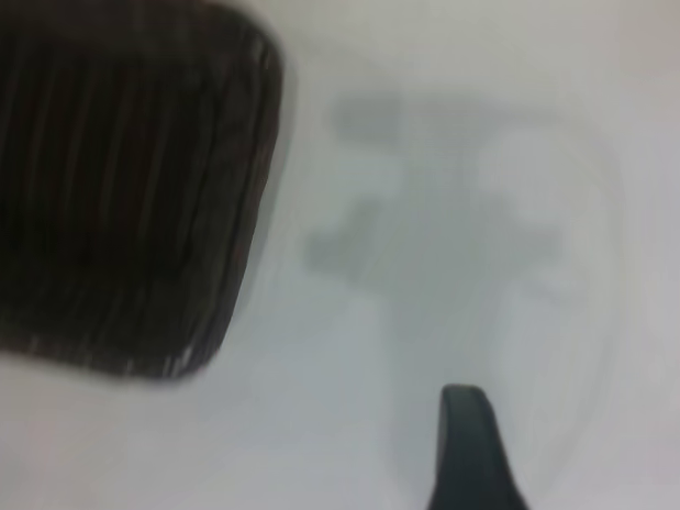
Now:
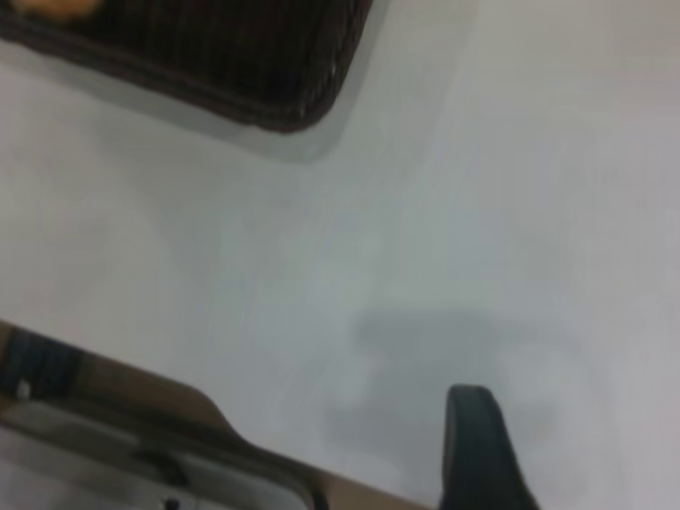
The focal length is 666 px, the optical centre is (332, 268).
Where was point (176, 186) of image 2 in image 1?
[56, 369]
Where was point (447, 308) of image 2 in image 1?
[387, 473]
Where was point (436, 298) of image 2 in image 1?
[374, 464]
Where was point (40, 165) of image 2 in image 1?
out of view
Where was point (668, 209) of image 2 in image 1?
[630, 342]
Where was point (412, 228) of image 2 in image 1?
[340, 389]
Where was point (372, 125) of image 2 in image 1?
[283, 276]
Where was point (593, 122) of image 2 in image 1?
[542, 249]
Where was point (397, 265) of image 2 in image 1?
[327, 432]
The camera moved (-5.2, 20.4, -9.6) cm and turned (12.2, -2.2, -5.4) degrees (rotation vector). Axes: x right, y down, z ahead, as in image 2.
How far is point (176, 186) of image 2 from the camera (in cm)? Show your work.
Same point in image 1: (56, 369)
Lens distortion: small
Without the rotation = (56, 369) rotated by (-12.2, 2.2, 5.4) degrees = (57, 491)
Disparity in y = 491 - 186 = 305 px
Pixels from centre = 491 - 268 = 223 px
Depth = (focal length * move down - pixels from centre * move ahead) / disparity = (666 * 20.4 - 223 * (-9.6)) / 305 = (13586.4 - (-2140.8)) / 305 = 15727.2 / 305 = 51.6 cm
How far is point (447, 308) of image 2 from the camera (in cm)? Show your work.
Same point in image 1: (387, 473)
Lens distortion: small
Without the rotation = (387, 473) rotated by (-12.2, 2.2, 5.4) degrees = (391, 649)
Disparity in y = 649 - 308 = 341 px
Pixels from centre = 649 - 268 = 381 px
Depth = (focal length * move down - pixels from centre * move ahead) / disparity = (666 * 20.4 - 381 * (-9.6)) / 341 = (13586.4 - (-3657.6)) / 341 = 17244 / 341 = 50.6 cm
